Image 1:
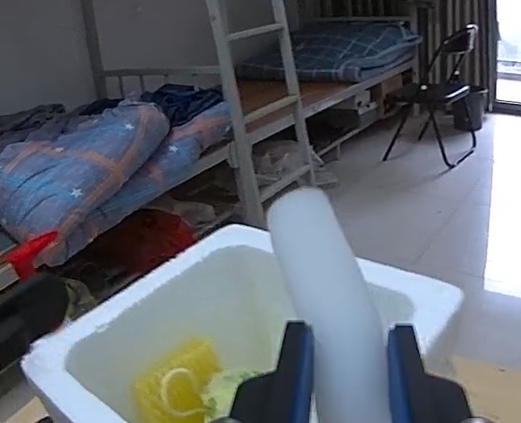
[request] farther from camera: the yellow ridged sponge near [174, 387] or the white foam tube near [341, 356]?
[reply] yellow ridged sponge
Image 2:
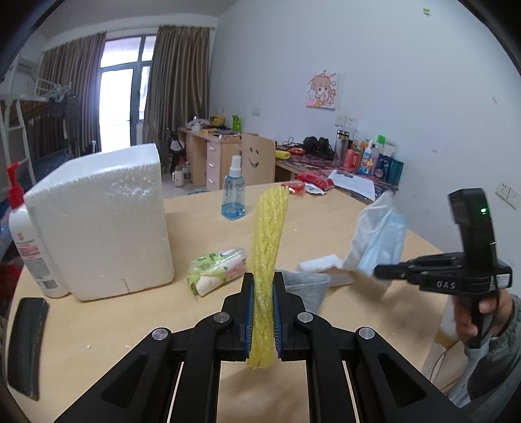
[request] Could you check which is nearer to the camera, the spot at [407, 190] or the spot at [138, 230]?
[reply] spot at [138, 230]
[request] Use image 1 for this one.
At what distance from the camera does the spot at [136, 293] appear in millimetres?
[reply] 285
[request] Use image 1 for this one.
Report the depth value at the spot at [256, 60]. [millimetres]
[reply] 3168
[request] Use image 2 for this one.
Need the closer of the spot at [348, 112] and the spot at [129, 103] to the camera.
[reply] spot at [348, 112]
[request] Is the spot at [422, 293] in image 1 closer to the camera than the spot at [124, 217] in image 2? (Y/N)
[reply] N.
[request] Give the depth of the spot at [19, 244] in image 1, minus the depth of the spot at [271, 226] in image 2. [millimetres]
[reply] 1246
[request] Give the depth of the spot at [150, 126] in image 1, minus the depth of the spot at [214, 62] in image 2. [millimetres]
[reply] -944
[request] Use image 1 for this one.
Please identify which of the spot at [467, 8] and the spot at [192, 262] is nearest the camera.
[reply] spot at [192, 262]
